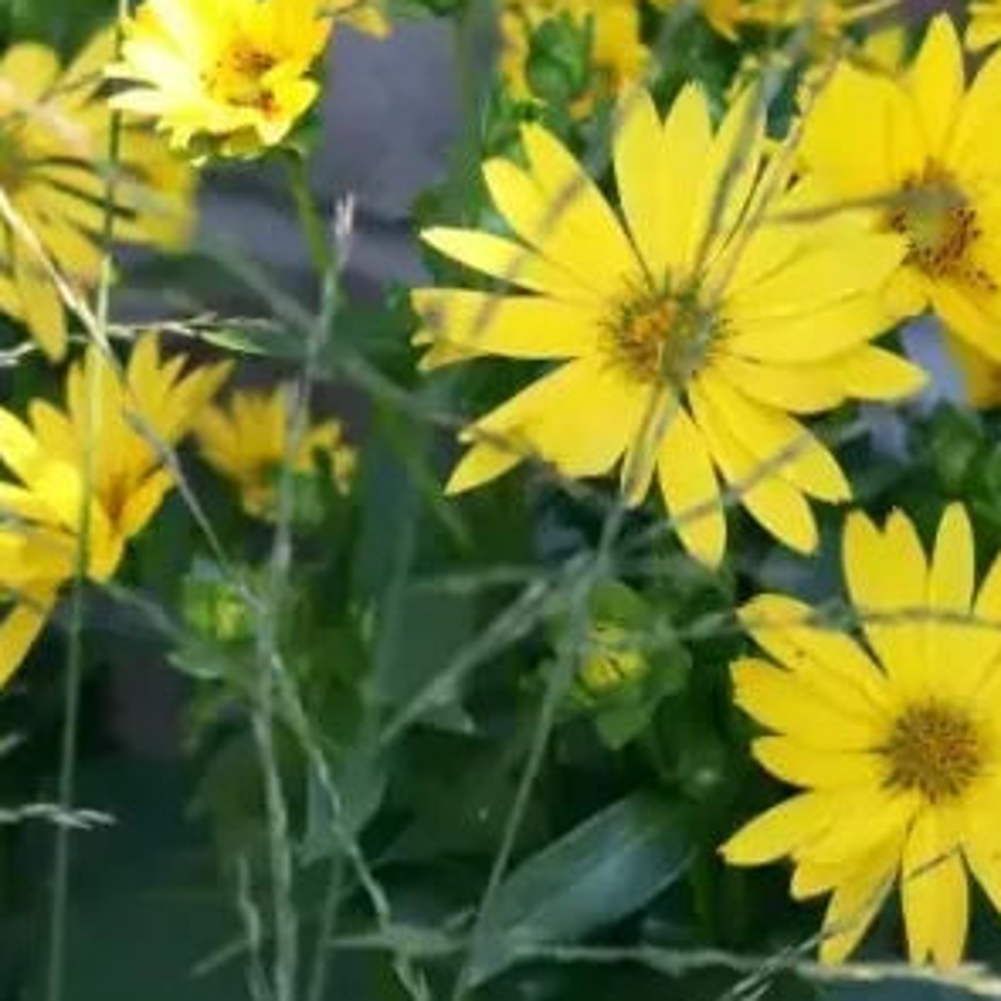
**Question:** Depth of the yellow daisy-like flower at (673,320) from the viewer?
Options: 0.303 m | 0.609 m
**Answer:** 0.609 m

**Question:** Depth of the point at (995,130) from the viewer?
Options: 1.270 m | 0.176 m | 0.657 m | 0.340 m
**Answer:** 0.657 m

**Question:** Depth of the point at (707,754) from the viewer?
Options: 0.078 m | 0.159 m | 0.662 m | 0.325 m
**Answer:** 0.662 m

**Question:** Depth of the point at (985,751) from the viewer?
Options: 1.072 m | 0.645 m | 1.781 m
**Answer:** 0.645 m

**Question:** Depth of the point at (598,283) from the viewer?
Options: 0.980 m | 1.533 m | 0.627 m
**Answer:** 0.627 m

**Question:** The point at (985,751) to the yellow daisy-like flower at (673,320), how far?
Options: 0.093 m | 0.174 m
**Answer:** 0.093 m

